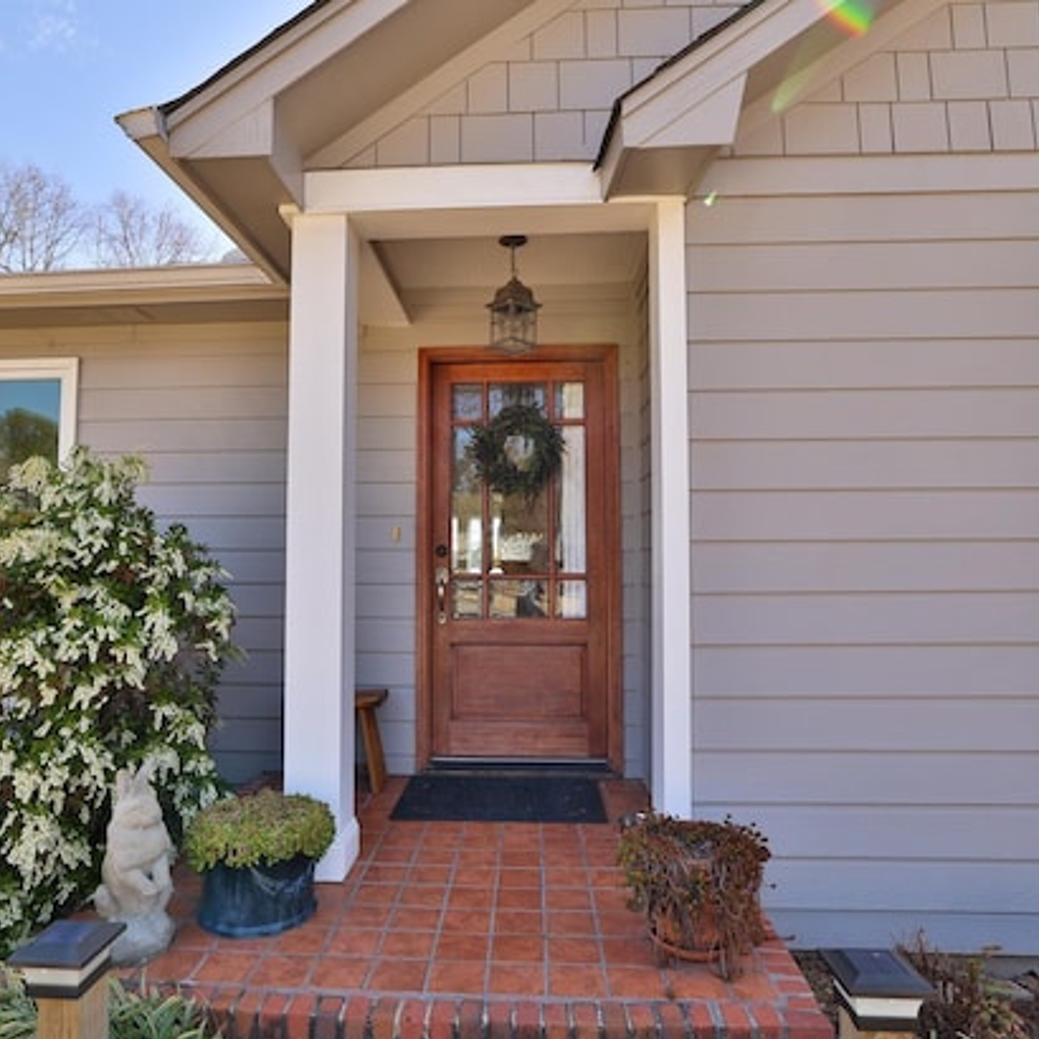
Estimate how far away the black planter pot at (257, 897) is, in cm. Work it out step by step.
Opposite edges: (198, 904), (316, 894)
Physical size ≈ 35.1 cm
Apparent size = √((316 - 198)² + (904 - 894)²) = 118 px
Focal length ≈ 770 px
Distance from the camera = focal length · physical size / apparent size = 770 · 35.1 / 118 = 229.0 cm
